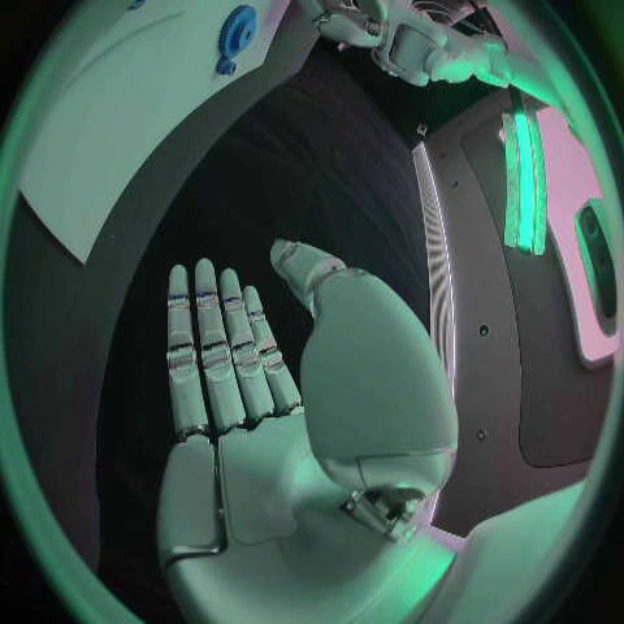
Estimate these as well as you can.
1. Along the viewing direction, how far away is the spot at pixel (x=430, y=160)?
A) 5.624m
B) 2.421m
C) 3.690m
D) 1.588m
D) 1.588m
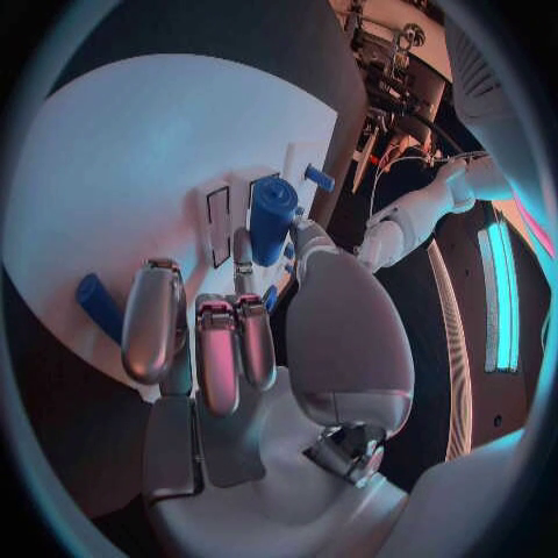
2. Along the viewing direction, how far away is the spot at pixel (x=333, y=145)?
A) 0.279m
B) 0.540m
A) 0.279m
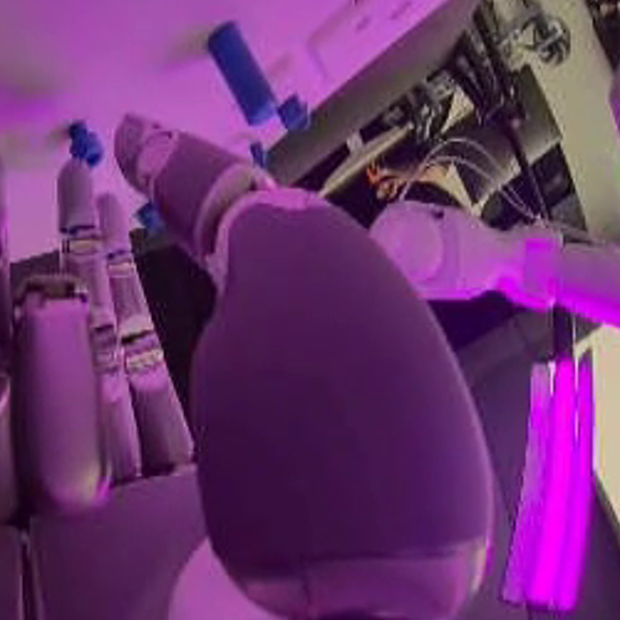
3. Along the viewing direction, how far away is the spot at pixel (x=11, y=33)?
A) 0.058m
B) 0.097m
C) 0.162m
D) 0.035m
A) 0.058m
